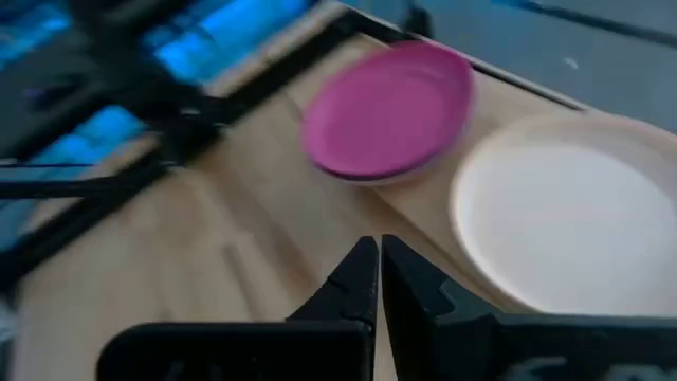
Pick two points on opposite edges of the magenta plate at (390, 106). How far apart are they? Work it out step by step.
Physical span ~ 19.1 cm
Edges: (310, 158), (471, 66)
Span in the image = sqrt((471 - 310)**2 + (158 - 66)**2) = 185 px
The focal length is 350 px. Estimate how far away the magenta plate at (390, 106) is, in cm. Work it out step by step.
Depth = focal length * physical span / span in the image = 350 * 19.1 / 185 = 36.1 cm
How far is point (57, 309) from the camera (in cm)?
49.6
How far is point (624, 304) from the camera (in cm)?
21.5
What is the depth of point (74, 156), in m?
0.74
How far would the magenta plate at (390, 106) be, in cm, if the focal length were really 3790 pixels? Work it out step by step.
Depth = focal length * physical span / span in the image = 3790 * 19.1 / 185 = 391.3 cm
